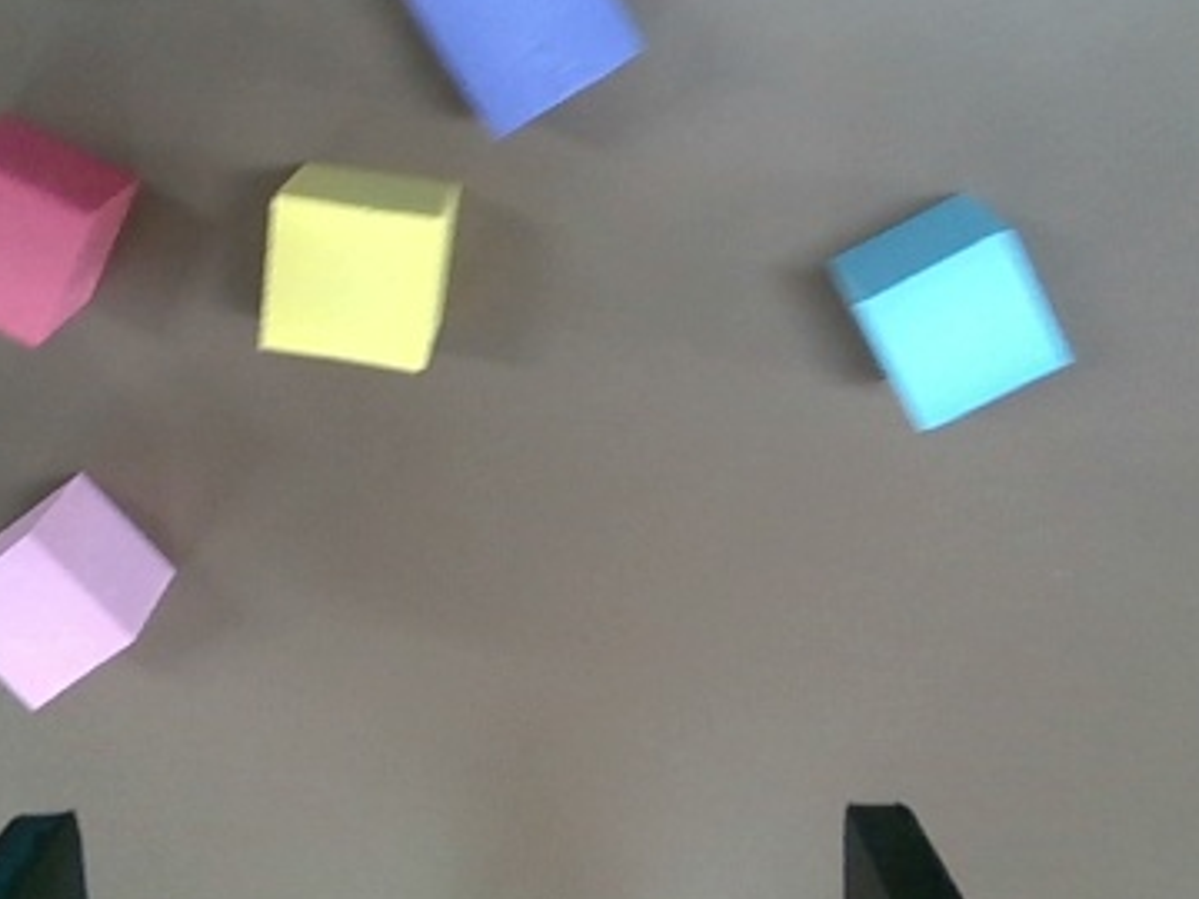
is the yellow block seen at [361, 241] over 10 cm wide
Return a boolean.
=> false
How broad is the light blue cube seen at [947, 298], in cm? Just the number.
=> 6.4
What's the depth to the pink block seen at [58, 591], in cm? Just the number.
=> 52.1
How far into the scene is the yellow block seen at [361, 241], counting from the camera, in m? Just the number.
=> 0.473
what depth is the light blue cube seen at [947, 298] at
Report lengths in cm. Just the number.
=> 47.6
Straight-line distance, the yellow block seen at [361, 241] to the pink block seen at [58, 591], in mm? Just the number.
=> 195
